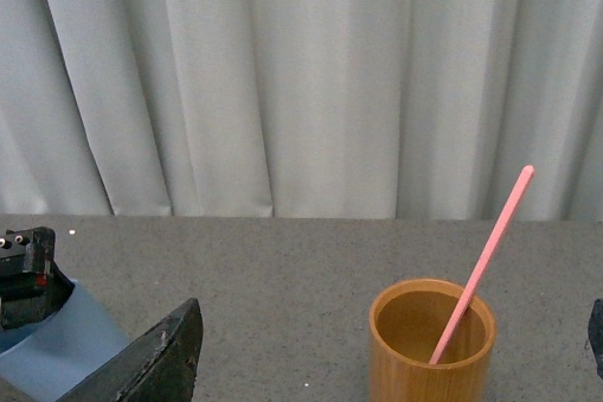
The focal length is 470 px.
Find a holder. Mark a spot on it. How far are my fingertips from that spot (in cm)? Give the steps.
Where the fingertips would meet: at (384, 311), depth: about 10.0 cm
Holder: at (430, 389), depth: about 28.7 cm
Ahead = object depth - fingertip depth = 28.7 - 10.0 = 18.7 cm
Right of the fingertips: about 4.3 cm
Down from the fingertips: about 9.0 cm
Total distance = sqrt(ahead^2 + right^2 + down^2) = sqrt(18.7^2 + 4.3^2 + 9.0^2) = 21.2 cm
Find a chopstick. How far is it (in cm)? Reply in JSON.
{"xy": [483, 259], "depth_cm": 29.6}
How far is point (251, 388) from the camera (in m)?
0.418
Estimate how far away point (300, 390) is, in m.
0.415
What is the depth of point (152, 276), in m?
0.552
